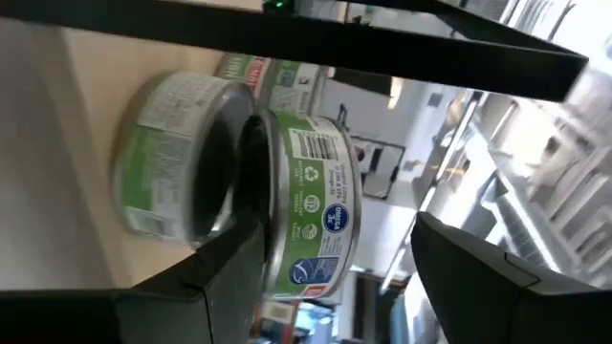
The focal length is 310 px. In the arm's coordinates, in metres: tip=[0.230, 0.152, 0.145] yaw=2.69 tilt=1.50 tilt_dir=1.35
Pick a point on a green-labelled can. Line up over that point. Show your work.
Green-labelled can: at (192, 108)
Where the gripper would land: (83, 153)
Gap right in the picture ≈ 0.025 m
Gap up in the picture ≈ -0.016 m (as if seen from straight overhead; perspective puts the point's pixel above the landing spot)
Picture right, in the arm's axes = (cos(yaw), sin(yaw)) = (cos(2.69), sin(2.69)) = (-0.900, 0.436)
Picture up, in the arm's axes = (-sin(yaw), cos(yaw)) = (-0.436, -0.900)
Move = gap right · picture right + gap up · picture up = 0.025 · (-0.900, 0.436) + (-0.016) · (-0.436, -0.900) = (-0.016, 0.025) m
Goal = tip + move = (0.230, 0.152) + (-0.016, 0.025) = (0.214, 0.177) m
Length of the move = √((-0.016)² + 0.025²) = 0.030 m
Lined up to begin with (within 0.02 m)? 0.030 ≥ 0.02, so no
